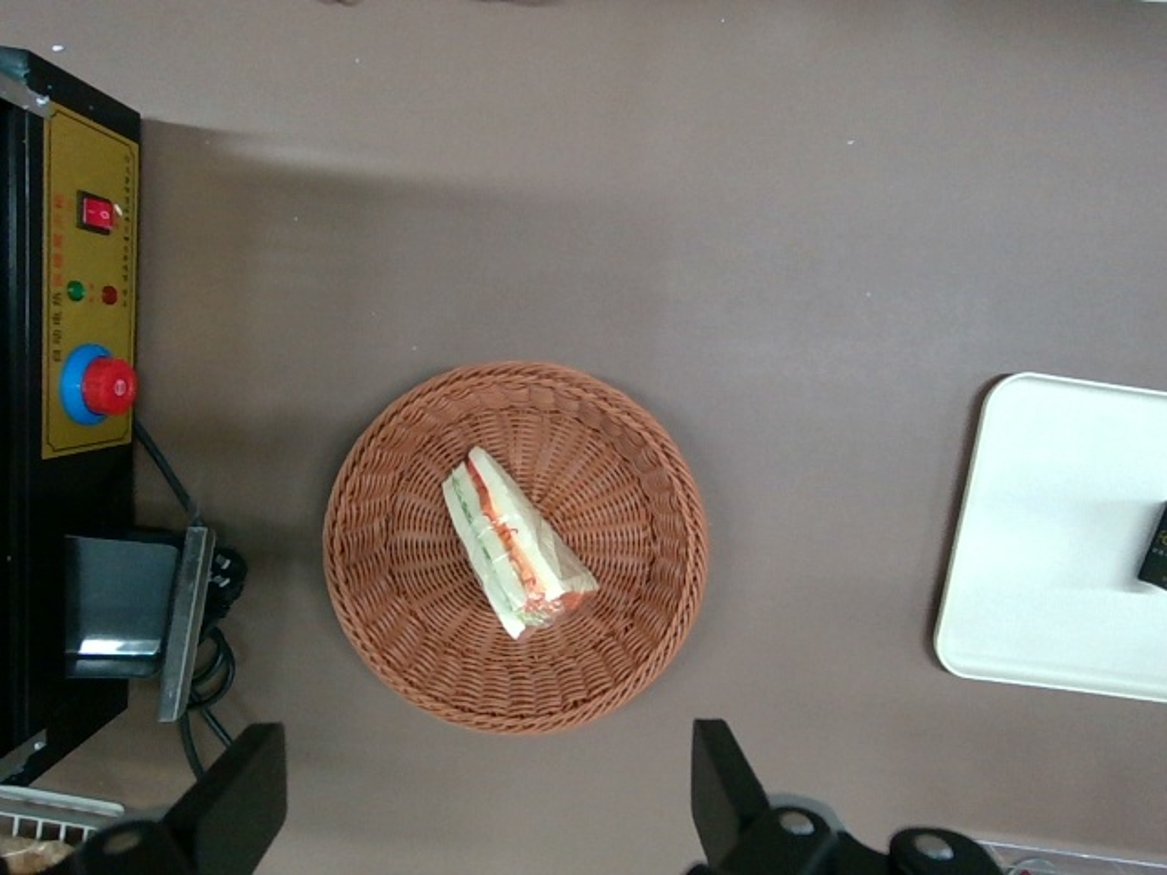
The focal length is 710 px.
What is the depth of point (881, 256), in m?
0.578
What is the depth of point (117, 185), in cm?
52.6
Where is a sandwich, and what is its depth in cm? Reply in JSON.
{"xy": [515, 549], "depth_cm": 49.7}
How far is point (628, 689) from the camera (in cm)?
56.1
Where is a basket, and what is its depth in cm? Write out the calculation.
Location: (392, 611)
Endpoints: (323, 548), (706, 548)
Apparent size = 706 - 323 = 383 px
Real size: about 29.5 cm
Distance from the camera = focal length * real size / apparent size = 710 * 29.5 / 383 = 54.7 cm
